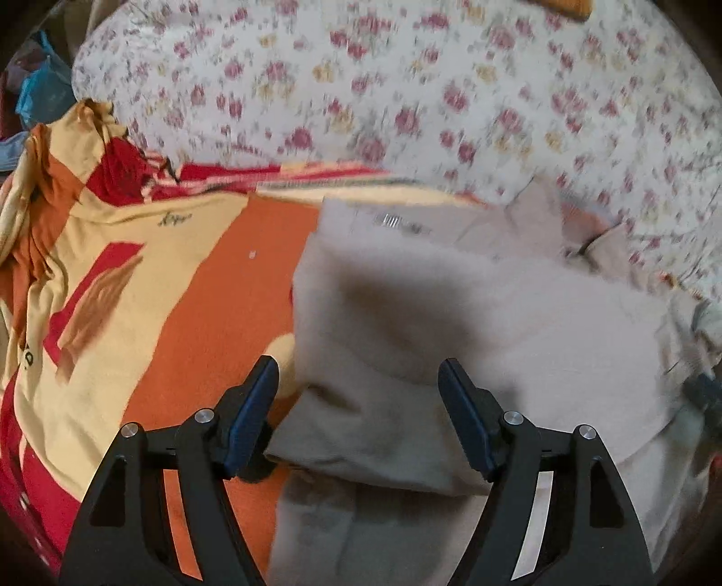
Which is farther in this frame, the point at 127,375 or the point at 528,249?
the point at 528,249

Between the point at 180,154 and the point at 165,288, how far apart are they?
0.748 ft

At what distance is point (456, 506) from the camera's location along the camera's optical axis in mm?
92

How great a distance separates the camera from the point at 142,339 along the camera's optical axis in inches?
5.64

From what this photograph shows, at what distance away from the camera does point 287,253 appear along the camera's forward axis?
0.678ft

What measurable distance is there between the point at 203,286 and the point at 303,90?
22.3cm

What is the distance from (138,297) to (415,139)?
0.282 meters

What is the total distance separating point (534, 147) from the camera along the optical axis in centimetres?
22.0

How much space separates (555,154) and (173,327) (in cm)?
38.5

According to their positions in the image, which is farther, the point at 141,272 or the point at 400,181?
the point at 400,181

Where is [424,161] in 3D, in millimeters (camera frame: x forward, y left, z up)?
(252, -68, 135)

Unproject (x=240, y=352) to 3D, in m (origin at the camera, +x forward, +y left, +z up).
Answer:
(0.149, 0.068, -0.033)

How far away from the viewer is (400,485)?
0.091 m

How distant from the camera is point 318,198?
0.254 metres

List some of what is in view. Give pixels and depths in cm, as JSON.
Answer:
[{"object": "orange blanket", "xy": [203, 307], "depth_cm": 16.6}]

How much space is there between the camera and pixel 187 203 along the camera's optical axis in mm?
246

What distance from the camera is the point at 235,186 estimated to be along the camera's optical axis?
0.252 metres

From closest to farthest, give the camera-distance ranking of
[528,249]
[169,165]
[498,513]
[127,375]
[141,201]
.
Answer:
[498,513] → [127,375] → [528,249] → [141,201] → [169,165]
